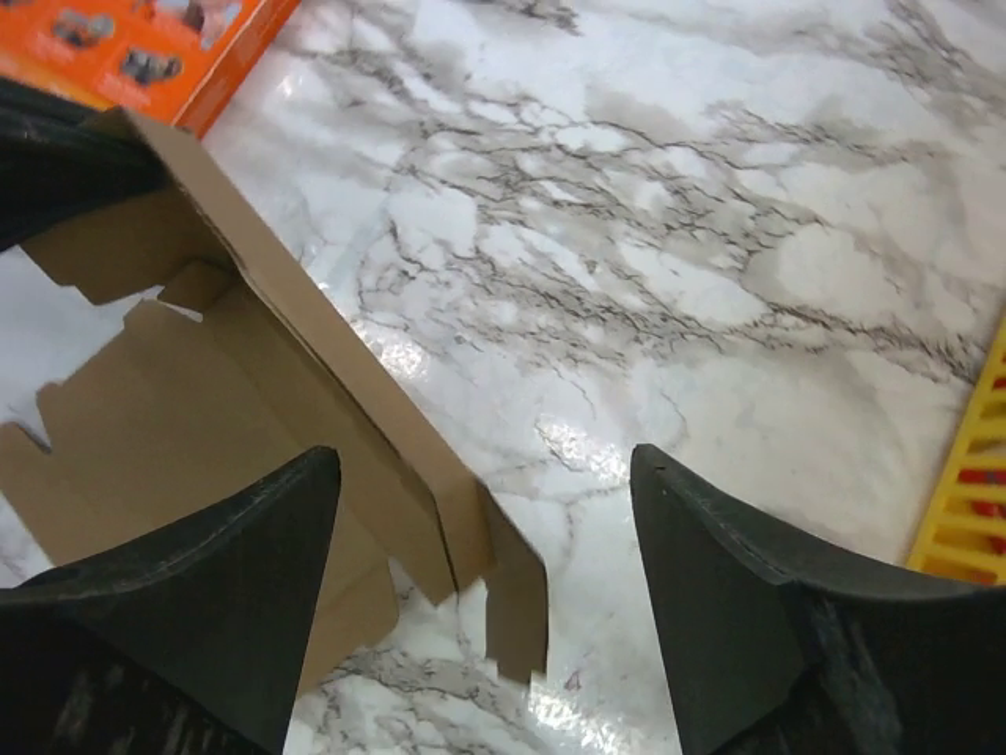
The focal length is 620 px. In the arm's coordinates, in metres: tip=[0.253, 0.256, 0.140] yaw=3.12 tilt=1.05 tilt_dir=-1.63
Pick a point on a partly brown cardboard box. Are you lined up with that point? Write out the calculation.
Partly brown cardboard box: pixel (186, 408)
Going straight down, the gripper lands at: (472, 477)
Offset right in the image ≈ -0.117 m
Offset up in the image ≈ 0.028 m
Image right, in the arm's axes = (cos(yaw), sin(yaw)) = (cos(3.12), sin(3.12)) = (-1.000, 0.022)
Image up, in the arm's axes = (-sin(yaw), cos(yaw)) = (-0.022, -1.000)
Move = offset right · image right + offset up · image up = -0.117 · (-1.000, 0.022) + 0.028 · (-0.022, -1.000) = (0.116, -0.031) m
Target = tip + move = (0.253, 0.256) + (0.116, -0.031) = (0.369, 0.225) m
Distance to move = √(0.116² + (-0.031)²) = 0.120 m
Lined up (within 0.02 m)? 0.120 ≥ 0.02, so no
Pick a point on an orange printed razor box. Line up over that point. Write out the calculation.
Orange printed razor box: pixel (165, 58)
Going straight down, the gripper lands at: (472, 477)
Offset right in the image ≈ -0.128 m
Offset up in the image ≈ 0.170 m
Image right, in the arm's axes = (cos(yaw), sin(yaw)) = (cos(3.12), sin(3.12)) = (-1.000, 0.022)
Image up, in the arm's axes = (-sin(yaw), cos(yaw)) = (-0.022, -1.000)
Move = offset right · image right + offset up · image up = -0.128 · (-1.000, 0.022) + 0.170 · (-0.022, -1.000) = (0.124, -0.173) m
Target = tip + move = (0.253, 0.256) + (0.124, -0.173) = (0.377, 0.083) m
Distance to move = √(0.124² + (-0.173)²) = 0.213 m
Lined up before the move (within 0.02 m)? 0.213 ≥ 0.02, so no
